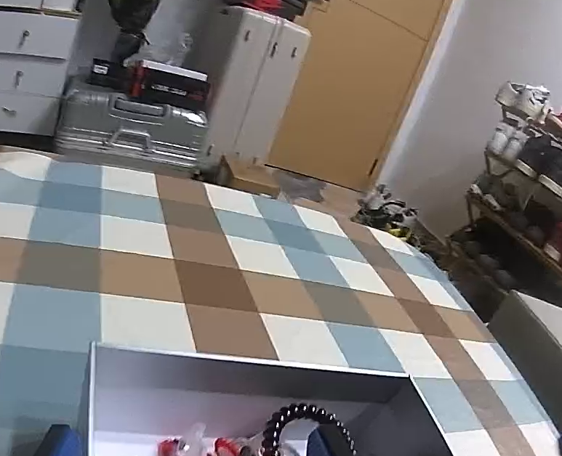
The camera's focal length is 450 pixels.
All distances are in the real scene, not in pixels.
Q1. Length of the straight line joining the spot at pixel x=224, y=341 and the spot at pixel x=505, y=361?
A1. roughly 37.0 cm

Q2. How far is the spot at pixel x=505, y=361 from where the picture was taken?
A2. The depth is 48.1 cm.

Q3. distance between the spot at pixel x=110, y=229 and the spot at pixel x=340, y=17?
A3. Roughly 209.1 cm in a straight line.

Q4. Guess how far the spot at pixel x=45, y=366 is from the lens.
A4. It's about 22.1 cm away.

